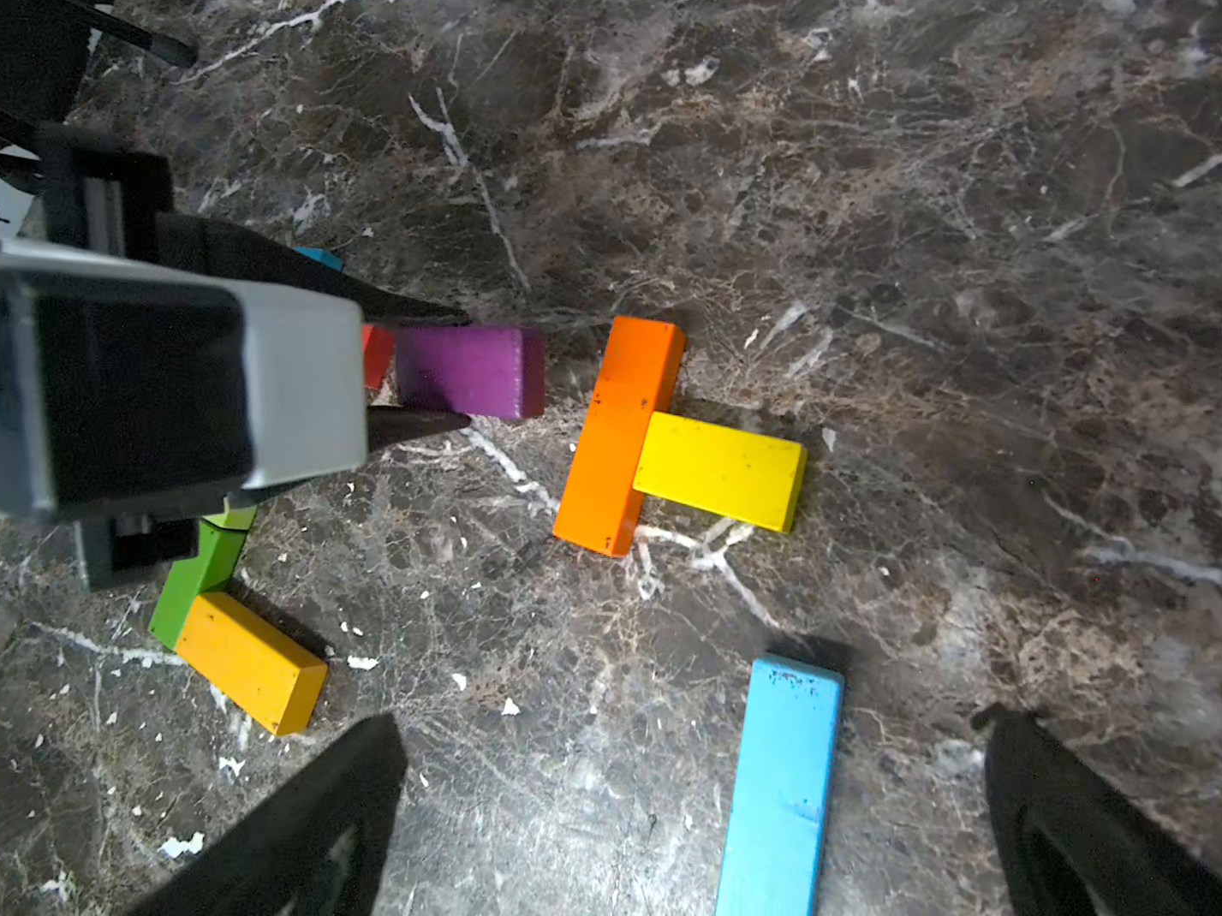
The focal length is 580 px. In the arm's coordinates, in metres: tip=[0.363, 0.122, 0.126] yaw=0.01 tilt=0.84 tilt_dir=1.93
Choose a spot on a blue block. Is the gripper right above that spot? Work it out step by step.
Blue block: pixel (784, 777)
Where the gripper would land: (796, 683)
Gap right in the image ~ -0.005 m
Gap up in the image ~ -0.026 m
Image right, in the arm's axes = (cos(yaw), sin(yaw)) = (cos(0.01), sin(0.01)) = (1.000, 0.010)
Image up, in the arm's axes = (-sin(yaw), cos(yaw)) = (-0.010, 1.000)
Move = gap right * image right + gap up * image up = -0.005 * (1.000, 0.010) + (-0.026) * (-0.010, 1.000) = (-0.005, -0.026) m
Goal = tip + move = (0.363, 0.122) + (-0.005, -0.026) = (0.358, 0.096) m
Length of the move = sqrt((-0.005)**2 + (-0.026)**2) = 0.026 m
Lined up (within 0.02 m)? 0.026 >= 0.02, so no
